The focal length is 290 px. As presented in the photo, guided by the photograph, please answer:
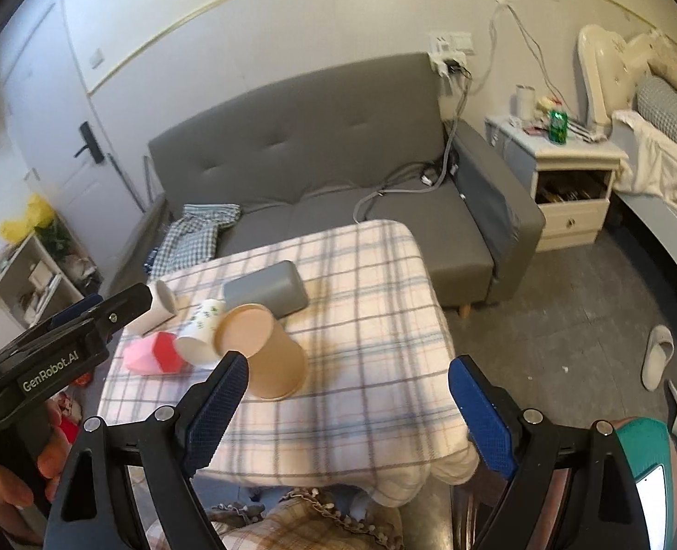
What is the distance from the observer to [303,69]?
83.7 centimetres

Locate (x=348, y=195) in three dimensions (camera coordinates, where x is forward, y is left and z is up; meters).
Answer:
(0.979, -0.034, 0.282)

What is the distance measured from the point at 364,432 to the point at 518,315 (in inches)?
31.17

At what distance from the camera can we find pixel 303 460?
0.25 meters

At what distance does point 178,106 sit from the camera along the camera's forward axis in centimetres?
90.1

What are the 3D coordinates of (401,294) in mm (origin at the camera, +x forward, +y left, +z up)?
(374, -83, -26)

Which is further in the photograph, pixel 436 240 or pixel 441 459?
pixel 436 240

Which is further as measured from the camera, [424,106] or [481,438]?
[424,106]

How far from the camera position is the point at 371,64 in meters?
0.74

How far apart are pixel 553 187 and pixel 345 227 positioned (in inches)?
42.75

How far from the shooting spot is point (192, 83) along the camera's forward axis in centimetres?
83.8

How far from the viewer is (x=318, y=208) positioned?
0.97 m

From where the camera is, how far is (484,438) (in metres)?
0.07

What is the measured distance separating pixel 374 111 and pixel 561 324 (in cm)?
95.9

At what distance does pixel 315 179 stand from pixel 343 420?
886 millimetres

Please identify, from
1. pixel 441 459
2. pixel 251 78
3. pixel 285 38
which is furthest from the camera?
pixel 251 78

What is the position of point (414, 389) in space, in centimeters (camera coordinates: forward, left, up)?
(27.8, -8.1, -12.2)

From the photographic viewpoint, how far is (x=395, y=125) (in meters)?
0.86

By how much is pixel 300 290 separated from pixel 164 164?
1.05m

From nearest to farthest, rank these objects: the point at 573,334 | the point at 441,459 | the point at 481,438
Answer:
1. the point at 481,438
2. the point at 441,459
3. the point at 573,334

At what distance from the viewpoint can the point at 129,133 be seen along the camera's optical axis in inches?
37.51

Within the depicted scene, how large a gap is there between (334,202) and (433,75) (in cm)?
58.1

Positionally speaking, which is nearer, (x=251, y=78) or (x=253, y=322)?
(x=253, y=322)
